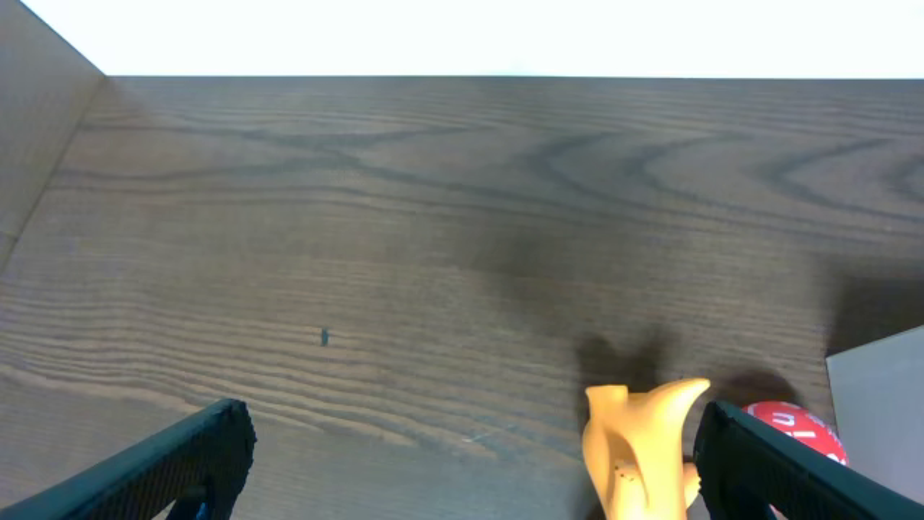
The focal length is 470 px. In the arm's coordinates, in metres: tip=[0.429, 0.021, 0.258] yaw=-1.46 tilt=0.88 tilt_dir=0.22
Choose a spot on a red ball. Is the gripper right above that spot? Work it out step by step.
Red ball: at (781, 413)
Spot straight below the gripper: (508, 457)
Error right in the picture ≈ 0.163 m
Error up in the picture ≈ 0.022 m
Picture right, in the arm's axes = (cos(yaw), sin(yaw)) = (cos(-1.46), sin(-1.46)) = (0.111, -0.994)
Picture up, in the arm's axes = (-sin(yaw), cos(yaw)) = (0.994, 0.111)
Move = error right × picture right + error up × picture up = 0.163 × (0.111, -0.994) + 0.022 × (0.994, 0.111) = (0.040, -0.160) m
Target = tip + move = (0.429, 0.021) + (0.040, -0.160) = (0.469, -0.139) m
Distance to move = √(0.040² + (-0.160)²) = 0.165 m
Lined up (within 0.02 m)? 0.165 ≥ 0.02, so no
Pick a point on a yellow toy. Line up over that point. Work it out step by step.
Yellow toy: at (646, 484)
Spot straight below the gripper: (508, 457)
Error right in the picture ≈ 0.079 m
Error up in the picture ≈ -0.016 m
Picture right, in the arm's axes = (cos(yaw), sin(yaw)) = (cos(-1.46), sin(-1.46)) = (0.111, -0.994)
Picture up, in the arm's axes = (-sin(yaw), cos(yaw)) = (0.994, 0.111)
Move = error right × picture right + error up × picture up = 0.079 × (0.111, -0.994) + (-0.016) × (0.994, 0.111) = (-0.007, -0.080) m
Target = tip + move = (0.429, 0.021) + (-0.007, -0.080) = (0.422, -0.059) m
Distance to move = √((-0.007)² + (-0.080)²) = 0.080 m
Lined up already (within 0.02 m)? 0.080 ≥ 0.02, so no
